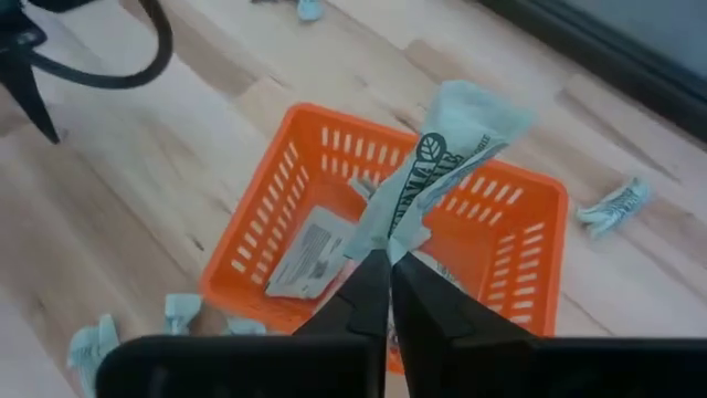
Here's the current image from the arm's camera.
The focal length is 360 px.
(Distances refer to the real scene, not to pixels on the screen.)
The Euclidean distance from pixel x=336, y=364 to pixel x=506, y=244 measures 8 in.
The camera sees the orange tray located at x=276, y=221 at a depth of 8 in.
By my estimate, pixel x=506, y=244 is 8 in from the camera.
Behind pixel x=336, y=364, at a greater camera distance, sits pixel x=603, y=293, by 7 in.
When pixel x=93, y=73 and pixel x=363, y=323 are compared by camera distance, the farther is pixel x=93, y=73.
